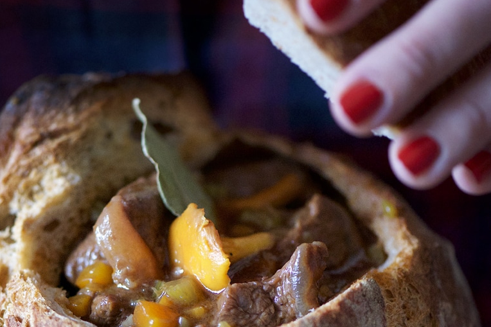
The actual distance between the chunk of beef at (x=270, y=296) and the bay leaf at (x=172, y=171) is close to 4.8 centimeters.
